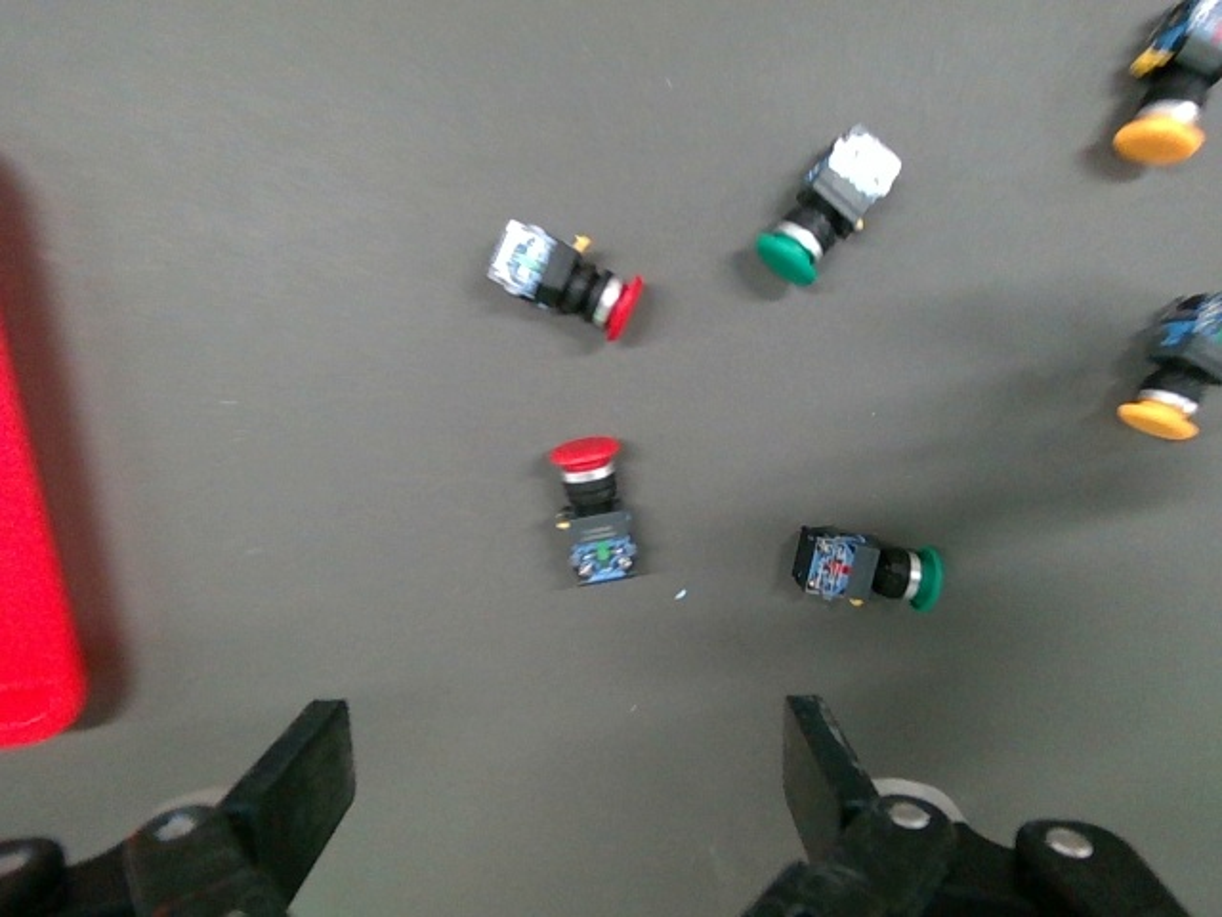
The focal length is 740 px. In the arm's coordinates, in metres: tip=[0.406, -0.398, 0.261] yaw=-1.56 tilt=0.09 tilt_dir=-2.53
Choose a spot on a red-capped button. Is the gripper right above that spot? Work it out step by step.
Red-capped button: at (575, 457)
Going straight down, the gripper lands at: (576, 508)
Gap right in the image ≈ 0.001 m
Gap up in the image ≈ 0.029 m
Image right, in the arm's axes = (cos(yaw), sin(yaw)) = (cos(-1.56), sin(-1.56)) = (0.011, -1.000)
Image up, in the arm's axes = (-sin(yaw), cos(yaw)) = (1.000, 0.011)
Move = gap right × image right + gap up × image up = 0.001 × (0.011, -1.000) + 0.029 × (1.000, 0.011) = (0.029, -0.001) m
Goal = tip + move = (0.406, -0.398) + (0.029, -0.001) = (0.435, -0.399) m
Distance to move = √(0.029² + (-0.001)²) = 0.029 m
Lined up (within 0.02 m)? 0.029 ≥ 0.02, so no
